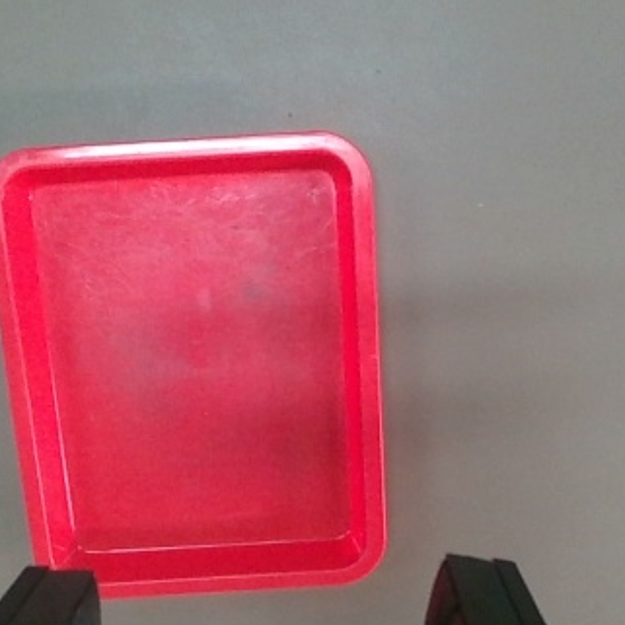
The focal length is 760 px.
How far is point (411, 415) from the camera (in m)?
0.577
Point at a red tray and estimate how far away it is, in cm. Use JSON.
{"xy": [185, 287], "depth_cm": 55.2}
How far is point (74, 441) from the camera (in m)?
0.575
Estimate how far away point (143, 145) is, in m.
0.509
